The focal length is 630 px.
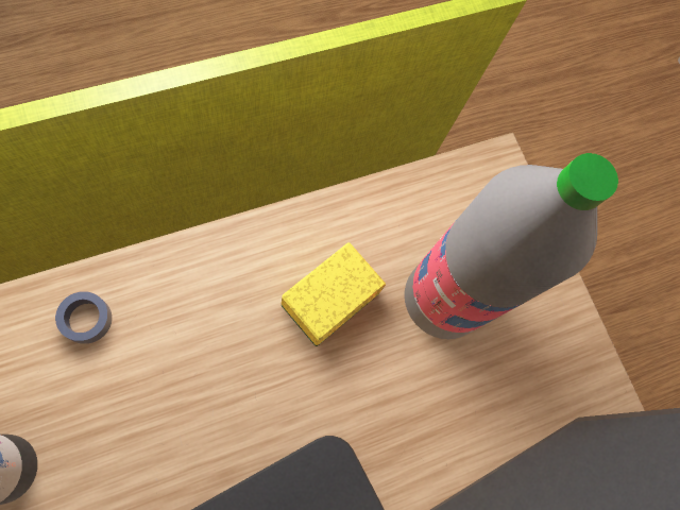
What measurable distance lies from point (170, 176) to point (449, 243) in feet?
1.247

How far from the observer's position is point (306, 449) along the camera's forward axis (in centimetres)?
59.1

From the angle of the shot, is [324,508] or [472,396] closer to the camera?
[324,508]

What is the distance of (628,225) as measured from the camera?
5.023ft

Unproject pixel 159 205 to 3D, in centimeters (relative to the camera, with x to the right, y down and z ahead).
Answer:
(-22.9, -6.3, 80.1)

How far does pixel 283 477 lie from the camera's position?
58.1 centimetres

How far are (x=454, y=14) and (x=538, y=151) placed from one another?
1.004 meters

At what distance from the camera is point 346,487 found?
58.5cm

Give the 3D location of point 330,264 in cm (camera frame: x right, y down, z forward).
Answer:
(-0.9, 0.9, 61.6)

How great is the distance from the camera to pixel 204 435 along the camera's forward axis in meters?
0.593

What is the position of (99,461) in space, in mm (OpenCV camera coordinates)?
(-220, 189, 576)

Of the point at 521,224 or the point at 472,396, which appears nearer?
the point at 521,224

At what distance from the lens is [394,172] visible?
2.284 ft

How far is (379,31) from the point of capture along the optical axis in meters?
0.614

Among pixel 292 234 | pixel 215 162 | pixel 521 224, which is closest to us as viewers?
pixel 521 224

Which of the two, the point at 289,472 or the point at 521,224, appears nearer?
the point at 521,224

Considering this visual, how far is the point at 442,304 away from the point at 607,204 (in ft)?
3.767

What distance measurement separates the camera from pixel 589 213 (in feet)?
1.258

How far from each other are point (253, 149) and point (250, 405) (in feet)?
0.996

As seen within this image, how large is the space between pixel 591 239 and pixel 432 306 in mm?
189

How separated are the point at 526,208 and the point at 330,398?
0.303 m

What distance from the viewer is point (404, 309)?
65.2 centimetres

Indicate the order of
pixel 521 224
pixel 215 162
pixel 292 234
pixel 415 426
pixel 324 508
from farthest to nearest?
1. pixel 215 162
2. pixel 292 234
3. pixel 415 426
4. pixel 324 508
5. pixel 521 224
